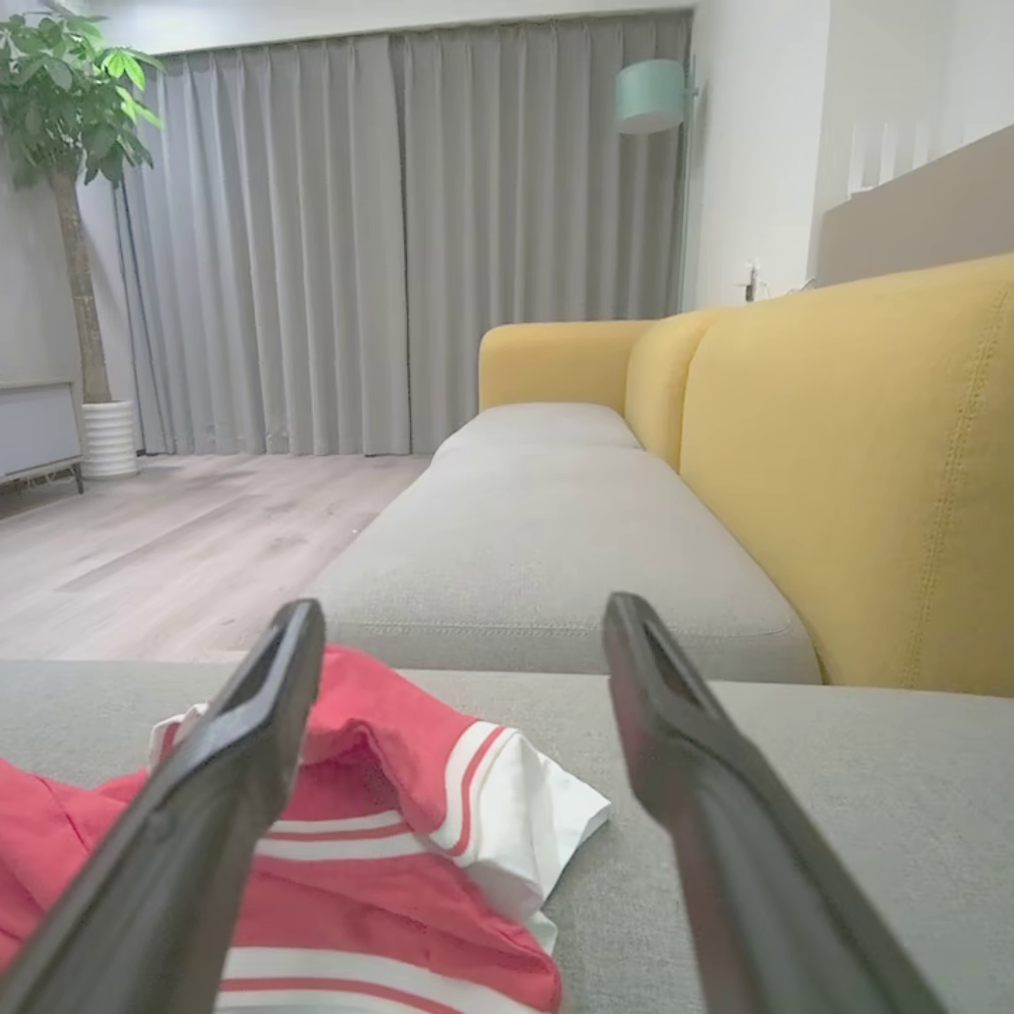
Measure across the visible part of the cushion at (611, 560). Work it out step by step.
Real span ~ 50.6 cm
Edges: (345, 551), (758, 566)
Span in the image = sqrt((758 - 345)**2 + (566 - 551)**2) = 413 px
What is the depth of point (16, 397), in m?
2.699
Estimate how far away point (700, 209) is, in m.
3.056
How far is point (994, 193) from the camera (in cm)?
97.7
